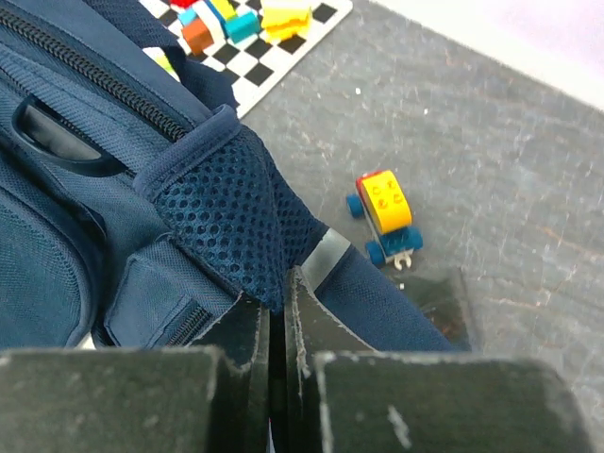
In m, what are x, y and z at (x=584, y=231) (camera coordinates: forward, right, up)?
(0.466, 0.315, -0.006)

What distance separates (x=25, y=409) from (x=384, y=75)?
2.009 ft

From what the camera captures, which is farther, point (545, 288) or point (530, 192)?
point (530, 192)

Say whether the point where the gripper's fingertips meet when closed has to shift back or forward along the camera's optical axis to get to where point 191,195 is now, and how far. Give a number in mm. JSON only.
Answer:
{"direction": "back", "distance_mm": 41}

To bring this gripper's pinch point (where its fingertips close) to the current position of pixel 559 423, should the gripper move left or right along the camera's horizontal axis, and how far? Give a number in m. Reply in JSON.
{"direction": "right", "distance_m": 0.027}

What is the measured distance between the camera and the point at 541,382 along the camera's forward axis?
0.109ft

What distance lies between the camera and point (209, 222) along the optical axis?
10.8cm

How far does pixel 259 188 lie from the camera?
11.5cm

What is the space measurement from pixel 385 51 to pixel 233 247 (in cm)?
57.2

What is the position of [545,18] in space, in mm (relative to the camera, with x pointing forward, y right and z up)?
(511, 299, 256)

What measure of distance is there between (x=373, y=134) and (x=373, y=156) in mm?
33

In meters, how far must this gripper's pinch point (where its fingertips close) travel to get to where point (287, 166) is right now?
0.412

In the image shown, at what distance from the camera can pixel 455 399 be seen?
0.106ft

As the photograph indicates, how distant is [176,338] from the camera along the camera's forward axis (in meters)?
0.162

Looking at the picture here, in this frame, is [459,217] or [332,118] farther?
[332,118]

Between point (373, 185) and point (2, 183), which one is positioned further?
point (373, 185)

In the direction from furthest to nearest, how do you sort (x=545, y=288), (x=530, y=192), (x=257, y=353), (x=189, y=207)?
1. (x=530, y=192)
2. (x=545, y=288)
3. (x=189, y=207)
4. (x=257, y=353)

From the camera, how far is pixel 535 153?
0.509 metres

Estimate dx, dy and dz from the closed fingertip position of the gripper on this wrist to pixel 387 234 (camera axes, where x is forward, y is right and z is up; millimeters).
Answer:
(316, 104, 8)

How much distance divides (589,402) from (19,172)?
19.70 inches

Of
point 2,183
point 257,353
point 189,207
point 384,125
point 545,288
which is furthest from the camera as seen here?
point 384,125

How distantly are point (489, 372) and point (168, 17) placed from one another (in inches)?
31.07

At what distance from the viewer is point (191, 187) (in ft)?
0.355

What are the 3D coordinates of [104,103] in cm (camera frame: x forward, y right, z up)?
(12.0, -6.0, 3.7)

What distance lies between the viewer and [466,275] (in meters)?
0.465

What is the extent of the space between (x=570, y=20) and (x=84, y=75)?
571 mm

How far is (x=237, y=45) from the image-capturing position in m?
0.640
